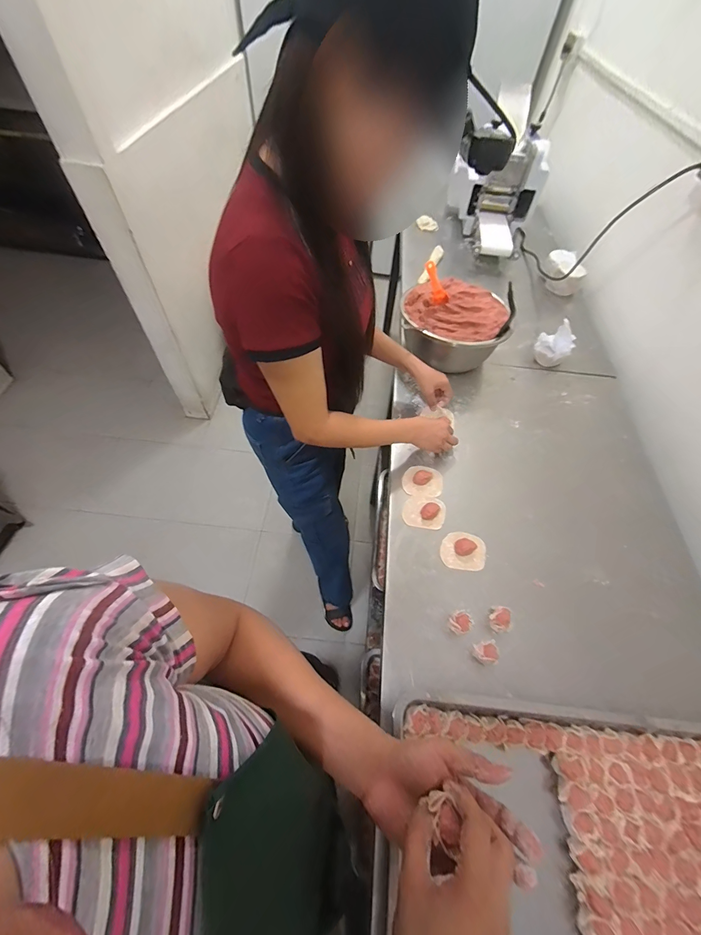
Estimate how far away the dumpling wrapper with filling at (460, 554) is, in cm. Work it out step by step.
Opposite edges: (439, 552), (486, 552)
Physical size ≈ 8.9 cm
Apparent size = 486 - 439 = 47 px
Focal length ≈ 360 px
Depth = focal length × physical size / apparent size = 360 × 8.9 / 47 = 68.2 cm
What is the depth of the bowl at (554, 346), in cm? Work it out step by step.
Opposite edges: (534, 359), (574, 335)
Physical size ≈ 12.9 cm
Apparent size = √((574 - 534)² + (359 - 335)²) = 47 px
Depth = focal length × physical size / apparent size = 360 × 12.9 / 47 = 98.8 cm
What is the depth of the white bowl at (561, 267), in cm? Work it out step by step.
Opposite edges: (563, 249), (563, 297)
Physical size ≈ 16.3 cm
Apparent size = 297 - 249 = 48 px
Depth = focal length × physical size / apparent size = 360 × 16.3 / 48 = 122.2 cm
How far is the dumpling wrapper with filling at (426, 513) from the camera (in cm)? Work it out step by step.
Opposite edges: (401, 513), (445, 513)
Physical size ≈ 8.9 cm
Apparent size = 445 - 401 = 44 px
Depth = focal length × physical size / apparent size = 360 × 8.9 / 44 = 72.8 cm
